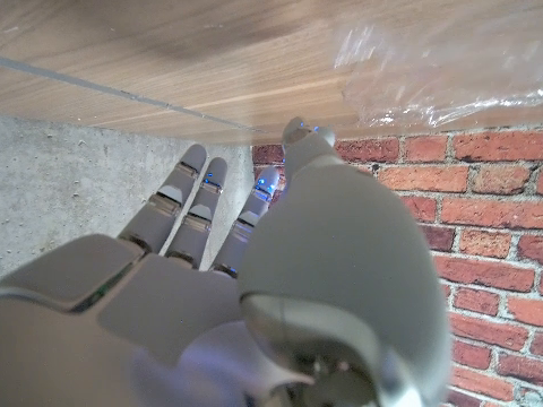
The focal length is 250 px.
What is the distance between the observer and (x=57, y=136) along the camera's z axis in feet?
1.24

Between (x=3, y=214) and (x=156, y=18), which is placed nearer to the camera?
(x=156, y=18)

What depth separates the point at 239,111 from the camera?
1.166 ft

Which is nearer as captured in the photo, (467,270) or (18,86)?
(18,86)

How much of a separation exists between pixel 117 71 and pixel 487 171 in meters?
0.75

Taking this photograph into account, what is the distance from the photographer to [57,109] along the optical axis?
294 millimetres

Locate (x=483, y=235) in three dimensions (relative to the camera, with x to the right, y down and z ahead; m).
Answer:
(0.488, 0.071, 0.650)

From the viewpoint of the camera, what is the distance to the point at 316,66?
0.22m

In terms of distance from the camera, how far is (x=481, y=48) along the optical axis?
20.6 centimetres

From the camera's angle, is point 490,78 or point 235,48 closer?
point 235,48

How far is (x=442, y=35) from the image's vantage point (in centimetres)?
18.2

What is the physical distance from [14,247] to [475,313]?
964 millimetres

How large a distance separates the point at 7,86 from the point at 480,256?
2.914 ft

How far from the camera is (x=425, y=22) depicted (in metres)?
0.16

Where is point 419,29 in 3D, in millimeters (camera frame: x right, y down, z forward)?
(90, -99, 172)

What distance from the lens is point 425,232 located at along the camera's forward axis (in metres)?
0.69

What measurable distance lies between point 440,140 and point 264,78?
588 mm
